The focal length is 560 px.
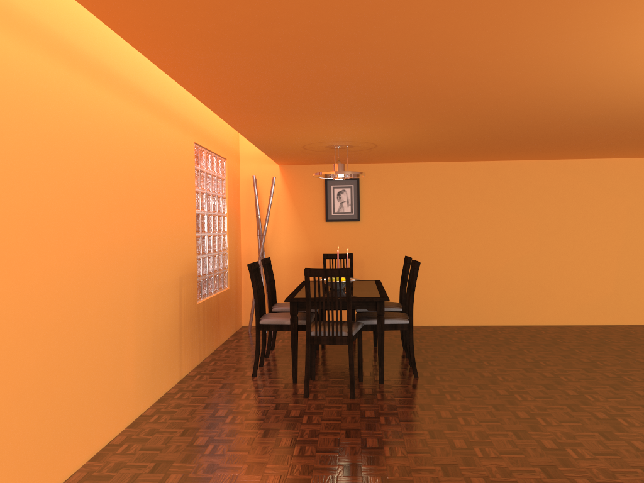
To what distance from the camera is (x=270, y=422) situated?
9.86ft

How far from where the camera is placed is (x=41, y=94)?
2.19 meters

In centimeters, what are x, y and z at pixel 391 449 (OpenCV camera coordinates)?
(33, 98, 262)

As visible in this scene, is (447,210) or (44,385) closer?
(44,385)

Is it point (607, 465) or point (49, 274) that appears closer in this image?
point (49, 274)

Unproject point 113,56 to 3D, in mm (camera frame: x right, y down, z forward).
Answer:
(-1066, -947, 2852)

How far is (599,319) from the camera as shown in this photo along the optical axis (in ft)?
18.9

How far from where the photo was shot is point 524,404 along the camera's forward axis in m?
3.24

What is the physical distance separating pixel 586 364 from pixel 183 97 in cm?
356

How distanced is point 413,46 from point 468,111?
1.29m

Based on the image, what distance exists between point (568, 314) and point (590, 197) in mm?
1233

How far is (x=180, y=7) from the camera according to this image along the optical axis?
168cm

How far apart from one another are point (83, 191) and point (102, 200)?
20 centimetres

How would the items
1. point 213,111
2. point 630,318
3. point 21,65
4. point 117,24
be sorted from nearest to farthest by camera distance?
point 117,24 < point 21,65 < point 213,111 < point 630,318

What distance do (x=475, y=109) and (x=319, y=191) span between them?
284 cm

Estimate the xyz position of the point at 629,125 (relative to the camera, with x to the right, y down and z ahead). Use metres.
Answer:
(2.10, -0.79, 3.80)

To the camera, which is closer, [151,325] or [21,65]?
[21,65]

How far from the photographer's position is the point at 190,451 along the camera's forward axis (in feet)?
8.60

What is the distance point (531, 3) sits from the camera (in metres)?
1.69

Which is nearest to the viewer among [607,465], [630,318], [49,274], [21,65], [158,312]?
[21,65]

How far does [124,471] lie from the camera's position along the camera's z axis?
2.42 meters

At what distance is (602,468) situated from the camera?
238cm

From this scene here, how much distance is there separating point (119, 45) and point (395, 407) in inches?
98.4
